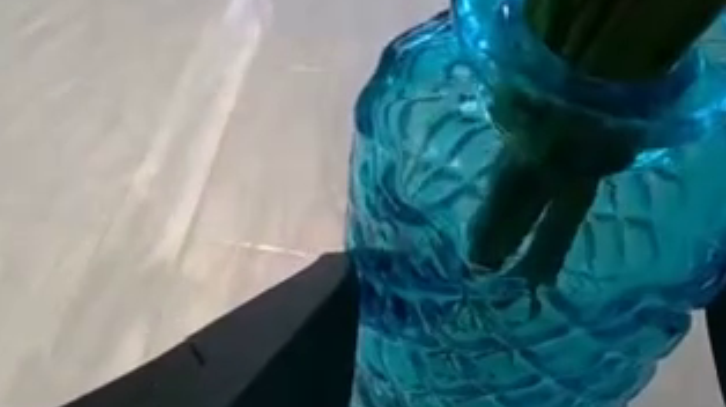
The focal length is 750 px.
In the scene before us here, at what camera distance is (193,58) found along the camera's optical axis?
11.13 inches

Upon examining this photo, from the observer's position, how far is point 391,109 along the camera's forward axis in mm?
92

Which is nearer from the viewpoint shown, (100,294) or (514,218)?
(514,218)

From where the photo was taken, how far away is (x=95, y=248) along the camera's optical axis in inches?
8.89

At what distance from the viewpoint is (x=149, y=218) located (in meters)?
0.235

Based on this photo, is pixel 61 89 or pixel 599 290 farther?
pixel 61 89

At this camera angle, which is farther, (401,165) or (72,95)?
(72,95)

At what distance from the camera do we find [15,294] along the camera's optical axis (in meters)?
0.215

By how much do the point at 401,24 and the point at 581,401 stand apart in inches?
9.03

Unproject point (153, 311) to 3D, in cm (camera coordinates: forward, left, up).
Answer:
(21.4, 5.6, -2.9)

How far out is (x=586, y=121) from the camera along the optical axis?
73 millimetres

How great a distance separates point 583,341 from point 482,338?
0.043 ft

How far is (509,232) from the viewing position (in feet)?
0.280

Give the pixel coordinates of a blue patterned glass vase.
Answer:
(528,343)

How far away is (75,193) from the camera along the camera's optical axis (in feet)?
0.783

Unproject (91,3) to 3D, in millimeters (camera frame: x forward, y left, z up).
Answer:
(299, 103, 77)

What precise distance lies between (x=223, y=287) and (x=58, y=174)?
0.067 meters
